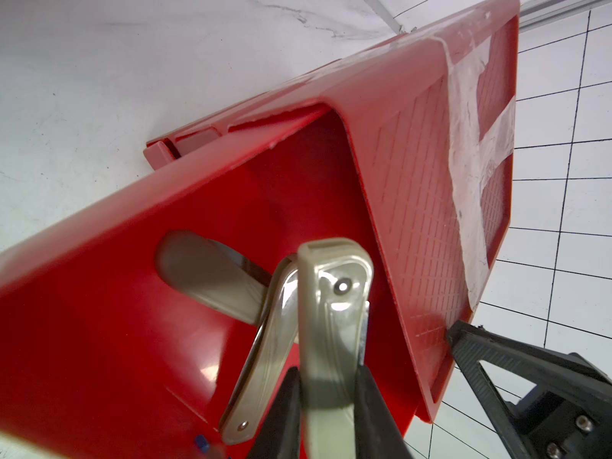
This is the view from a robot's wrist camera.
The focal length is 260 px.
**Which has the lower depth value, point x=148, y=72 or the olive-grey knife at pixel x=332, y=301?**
the olive-grey knife at pixel x=332, y=301

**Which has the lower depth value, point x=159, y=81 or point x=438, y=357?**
point x=438, y=357

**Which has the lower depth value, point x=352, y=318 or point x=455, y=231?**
point x=352, y=318

